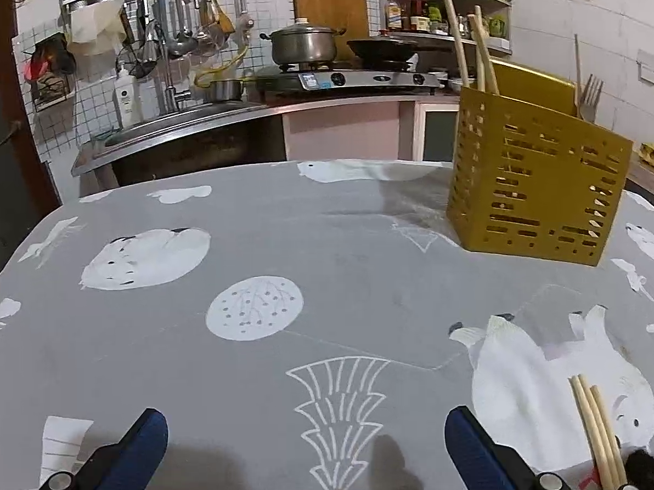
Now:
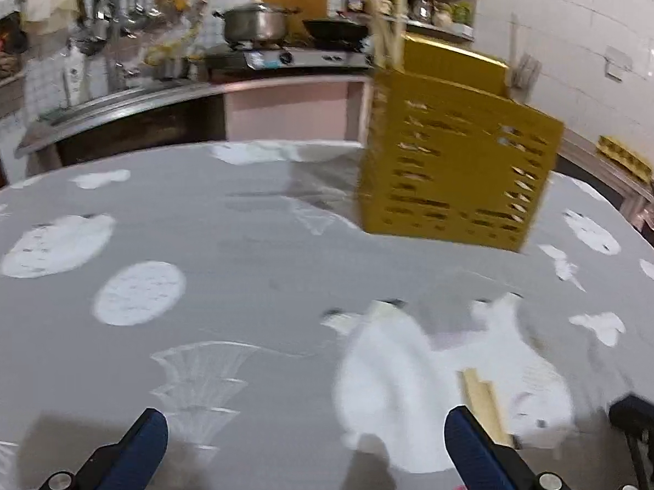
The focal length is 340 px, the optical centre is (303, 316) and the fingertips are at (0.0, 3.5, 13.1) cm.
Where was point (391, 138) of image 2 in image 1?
[488, 159]
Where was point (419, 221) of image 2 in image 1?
[512, 238]
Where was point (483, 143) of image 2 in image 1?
[566, 162]
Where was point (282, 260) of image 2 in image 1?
[398, 276]
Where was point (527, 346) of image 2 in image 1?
[618, 353]
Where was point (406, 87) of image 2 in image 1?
[499, 110]
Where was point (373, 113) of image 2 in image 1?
[468, 135]
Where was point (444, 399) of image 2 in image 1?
[562, 404]
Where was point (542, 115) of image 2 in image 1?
[613, 134]
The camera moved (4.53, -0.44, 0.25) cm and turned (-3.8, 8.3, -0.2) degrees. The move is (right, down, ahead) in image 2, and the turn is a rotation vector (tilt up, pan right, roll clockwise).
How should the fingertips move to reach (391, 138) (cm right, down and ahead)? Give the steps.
In image 1: (488, 159)
Lens distortion: too large to triangulate
Depth ≈ 20.3 cm
Right of the camera ≈ 6.0 cm
Down from the camera ≈ -12.1 cm
From the fingertips = (right, down, depth) − fingertips = (6.0, -12.1, 20.3) − (0.0, 3.5, 13.1) = (6.0, -15.6, 7.2) cm
Between the fingers? no
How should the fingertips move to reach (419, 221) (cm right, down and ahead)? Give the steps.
In image 1: (512, 238)
Lens distortion: too large to triangulate
Depth ≈ 24.8 cm
Right of the camera ≈ 9.0 cm
Down from the camera ≈ -7.5 cm
From the fingertips = (right, down, depth) − fingertips = (9.0, -7.5, 24.8) − (0.0, 3.5, 13.1) = (9.0, -11.0, 11.7) cm
Between the fingers? no
